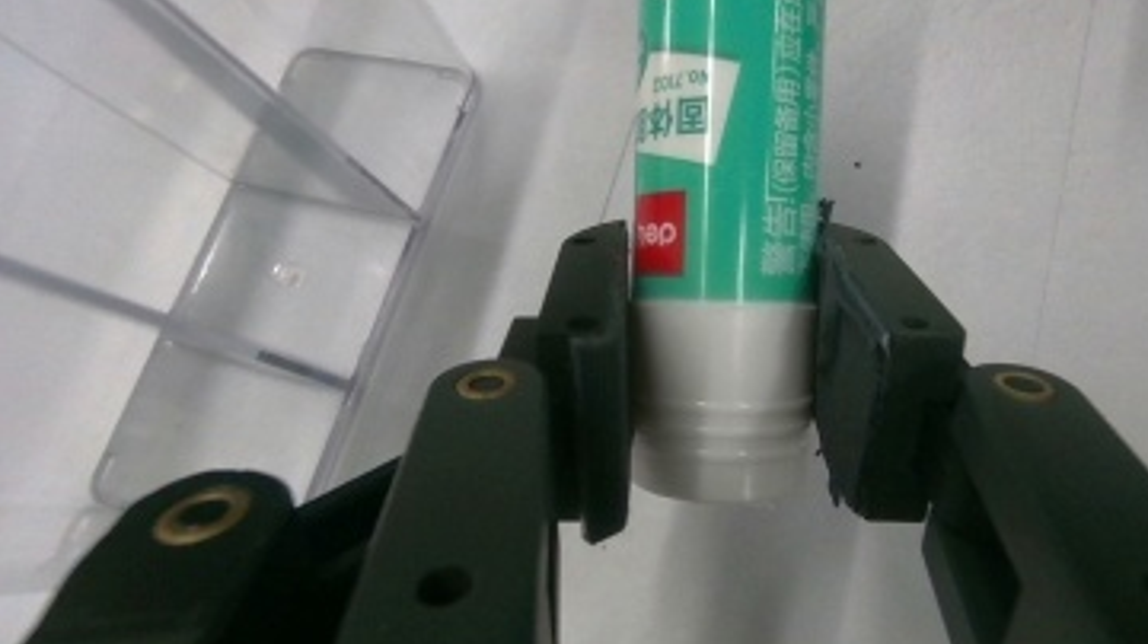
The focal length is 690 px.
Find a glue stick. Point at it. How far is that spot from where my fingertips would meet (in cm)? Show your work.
Where the fingertips would meet: at (700, 317), depth ≈ 10.8 cm
Glue stick: at (728, 205), depth ≈ 7.8 cm
Ahead = object depth - fingertip depth = 7.8 - 10.8 = -3.0 cm
Right of the fingertips ≈ 0.2 cm
Down from the fingertips ≈ -1.1 cm
Distance = √(ahead² + right² + down²) = √((-3.0)² + 0.2² + (-1.1)²) = 3.2 cm
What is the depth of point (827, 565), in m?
0.126
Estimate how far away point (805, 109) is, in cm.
8.0
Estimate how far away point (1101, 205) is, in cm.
13.5
